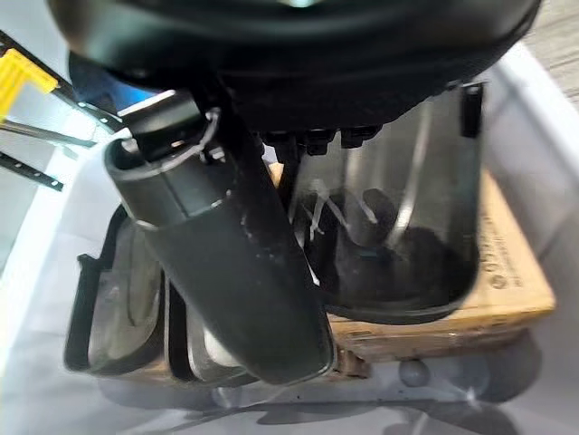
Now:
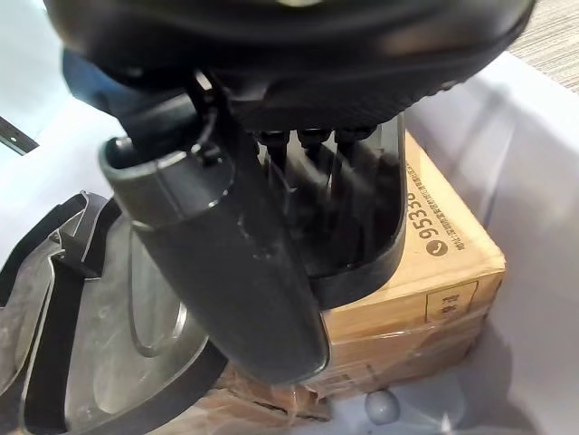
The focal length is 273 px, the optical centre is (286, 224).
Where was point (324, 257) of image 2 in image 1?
[415, 296]
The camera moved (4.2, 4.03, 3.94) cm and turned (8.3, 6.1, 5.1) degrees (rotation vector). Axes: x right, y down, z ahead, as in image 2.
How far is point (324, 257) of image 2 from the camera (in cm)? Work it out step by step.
In image 1: (415, 296)
Lens distortion: small
Corrected for the turn = (415, 296) rotated by (-8.3, -6.1, -5.1) degrees = (394, 325)
Disparity in x = 394 − 324 = 70 px
Pixels from centre = 394 − 286 = 108 px
Depth = (focal length × move right − pixels from centre × move ahead) ÷ disparity = (273 × 4.2 − 108 × 3.94) ÷ 70 = (1146.6 − 425.52) ÷ 70 = 721.08 ÷ 70 = 10.3 cm
